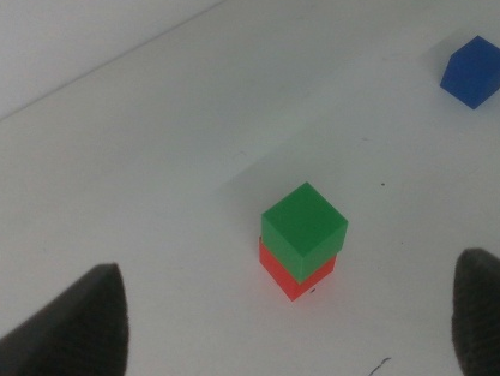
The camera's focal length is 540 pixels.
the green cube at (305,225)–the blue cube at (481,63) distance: 12.7 inches
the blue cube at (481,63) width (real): 2.6 inches
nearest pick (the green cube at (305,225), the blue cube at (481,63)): the green cube
